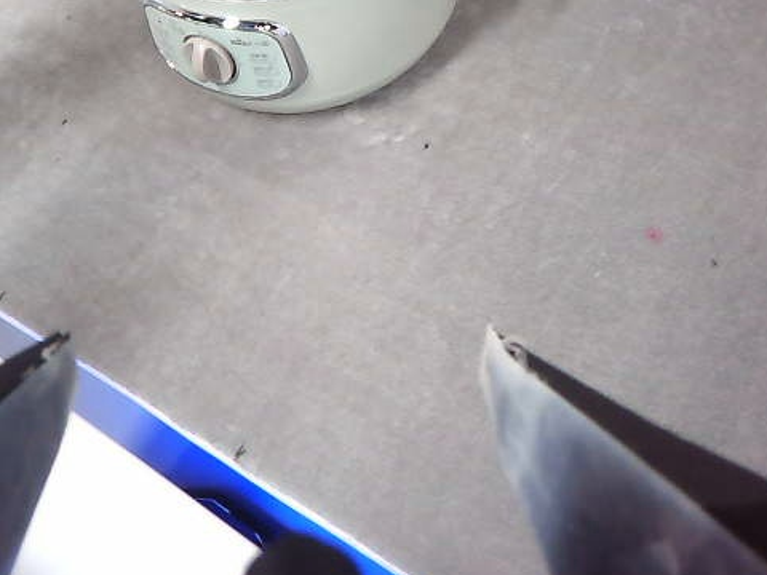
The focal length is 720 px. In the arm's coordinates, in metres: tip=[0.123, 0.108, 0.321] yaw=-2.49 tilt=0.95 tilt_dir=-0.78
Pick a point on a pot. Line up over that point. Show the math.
Pot: pixel (312, 55)
Going straight down, the gripper lands at: (385, 562)
Offset right in the image ≈ -0.027 m
Offset up in the image ≈ 0.293 m
Image right, in the arm's axes = (cos(yaw), sin(yaw)) = (cos(-2.49), sin(-2.49)) = (-0.795, -0.606)
Image up, in the arm's axes = (-sin(yaw), cos(yaw)) = (0.606, -0.795)
Move = offset right · image right + offset up · image up = -0.027 · (-0.795, -0.606) + 0.293 · (0.606, -0.795) = (0.199, -0.217) m
Target = tip + move = (0.123, 0.108) + (0.199, -0.217) = (0.322, -0.109) m
Distance to move = √(0.199² + (-0.217)²) = 0.294 m
Lined up before moving (within 0.02 m)? 0.294 ≥ 0.02, so no
